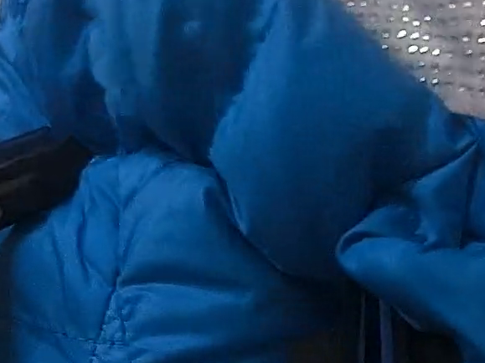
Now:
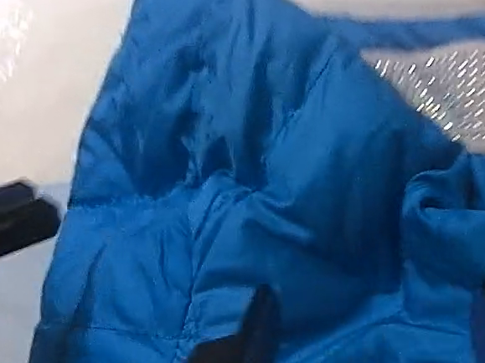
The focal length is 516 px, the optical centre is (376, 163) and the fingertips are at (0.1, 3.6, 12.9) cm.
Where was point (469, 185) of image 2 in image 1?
[475, 169]
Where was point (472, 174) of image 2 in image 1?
[482, 152]
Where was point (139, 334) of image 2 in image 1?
[42, 329]
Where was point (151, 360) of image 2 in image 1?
out of view
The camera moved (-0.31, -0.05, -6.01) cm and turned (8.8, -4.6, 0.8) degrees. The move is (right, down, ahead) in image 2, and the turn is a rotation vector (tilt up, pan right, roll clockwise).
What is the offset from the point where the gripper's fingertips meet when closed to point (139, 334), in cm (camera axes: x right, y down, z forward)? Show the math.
In image 1: (42, 329)
Lens distortion: too large to triangulate
Estimated depth ≈ 19.7 cm
Right of the camera ≈ -10.2 cm
Down from the camera ≈ 7.4 cm
From the fingertips = (right, down, depth) - fingertips = (-10.2, 7.4, 19.7) - (0.1, 3.6, 12.9) = (-10.3, 3.8, 6.8) cm
Between the fingers? no
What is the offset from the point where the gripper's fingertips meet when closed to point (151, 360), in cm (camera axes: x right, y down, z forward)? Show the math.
In image 1: out of view, so can't triangulate
Estimated depth ≈ 19.0 cm
Right of the camera ≈ -9.4 cm
Down from the camera ≈ 8.3 cm
From the fingertips = (right, down, depth) - fingertips = (-9.4, 8.3, 19.0) - (0.1, 3.6, 12.9) = (-9.5, 4.7, 6.1) cm
Between the fingers? no
